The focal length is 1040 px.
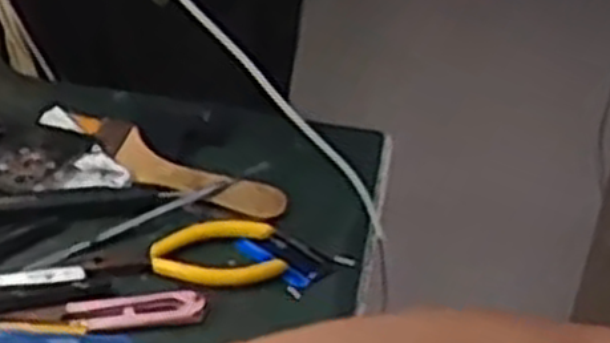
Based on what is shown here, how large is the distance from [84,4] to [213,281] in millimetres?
461

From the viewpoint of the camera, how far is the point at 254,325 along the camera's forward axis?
0.55m

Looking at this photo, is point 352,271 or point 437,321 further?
point 352,271

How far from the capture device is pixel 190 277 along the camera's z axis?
55.9 centimetres

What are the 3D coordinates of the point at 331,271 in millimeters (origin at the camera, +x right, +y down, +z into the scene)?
(14, 56, 587)

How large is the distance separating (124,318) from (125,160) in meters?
0.14

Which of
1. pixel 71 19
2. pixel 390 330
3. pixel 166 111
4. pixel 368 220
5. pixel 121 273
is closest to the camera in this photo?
pixel 390 330

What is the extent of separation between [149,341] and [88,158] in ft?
0.53

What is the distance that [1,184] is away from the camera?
1.990ft

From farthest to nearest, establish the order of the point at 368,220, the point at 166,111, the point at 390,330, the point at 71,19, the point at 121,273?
the point at 71,19 > the point at 166,111 > the point at 368,220 > the point at 121,273 > the point at 390,330

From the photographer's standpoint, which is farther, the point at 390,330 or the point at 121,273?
the point at 121,273

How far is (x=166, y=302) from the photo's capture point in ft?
1.75

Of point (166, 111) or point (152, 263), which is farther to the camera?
point (166, 111)

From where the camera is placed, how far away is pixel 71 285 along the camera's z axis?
1.768 ft

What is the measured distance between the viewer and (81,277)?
1.792ft

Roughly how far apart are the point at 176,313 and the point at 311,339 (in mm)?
152

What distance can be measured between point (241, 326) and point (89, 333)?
0.263 feet

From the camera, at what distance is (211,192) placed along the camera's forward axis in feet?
2.05

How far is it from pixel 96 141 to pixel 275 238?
0.448 ft

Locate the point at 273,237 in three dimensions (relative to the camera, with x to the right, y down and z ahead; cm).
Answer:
(-1.8, 3.7, 59.8)

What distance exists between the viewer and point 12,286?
0.53 m

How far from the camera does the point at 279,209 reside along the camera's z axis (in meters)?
0.62

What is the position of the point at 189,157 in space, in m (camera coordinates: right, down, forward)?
(-0.078, -0.009, 0.701)
